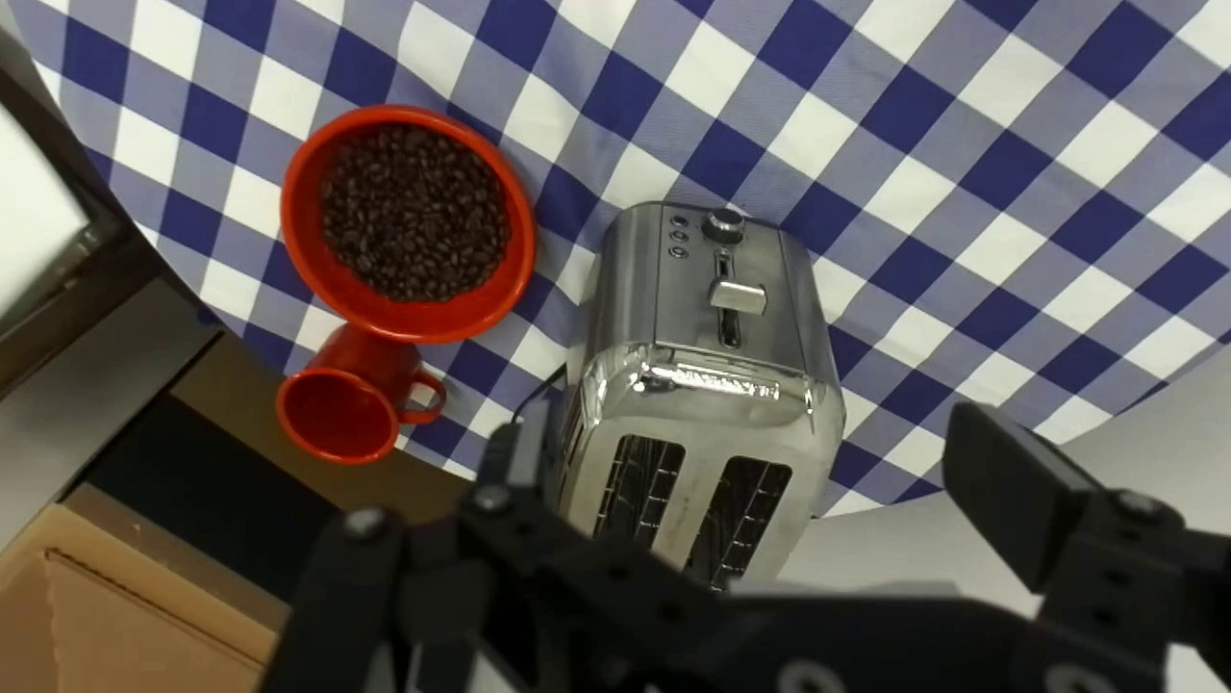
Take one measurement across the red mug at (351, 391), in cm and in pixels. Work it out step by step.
True size: about 9.1 cm
Endpoints: (321, 348), (392, 447)
Size in pixels = sqrt((392 - 321)^2 + (447 - 348)^2) = 122 px
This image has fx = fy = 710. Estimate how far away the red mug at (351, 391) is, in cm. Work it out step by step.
Depth = focal length * true size / size in pixels = 710 * 9.1 / 122 = 53.0 cm
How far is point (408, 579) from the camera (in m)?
0.104
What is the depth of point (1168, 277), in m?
0.496
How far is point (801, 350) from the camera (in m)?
0.392
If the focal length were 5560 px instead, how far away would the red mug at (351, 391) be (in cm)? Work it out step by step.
Depth = focal length * true size / size in pixels = 5560 * 9.1 / 122 = 414.7 cm
